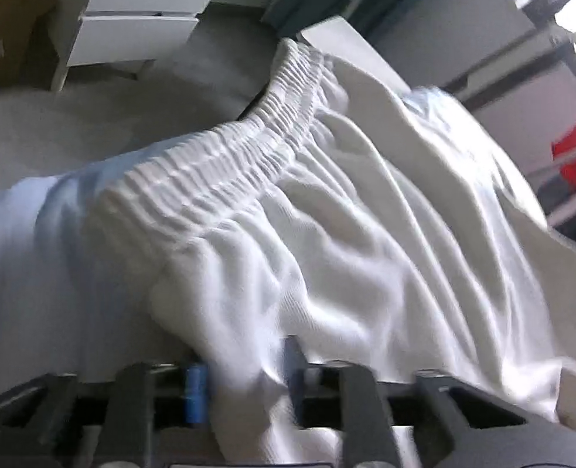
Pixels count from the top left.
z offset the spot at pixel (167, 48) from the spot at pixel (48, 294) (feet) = 3
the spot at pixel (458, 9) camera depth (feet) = 5
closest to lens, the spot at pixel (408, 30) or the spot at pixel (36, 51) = spot at pixel (36, 51)
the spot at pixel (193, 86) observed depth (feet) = 4
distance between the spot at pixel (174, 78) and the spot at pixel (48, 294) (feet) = 4
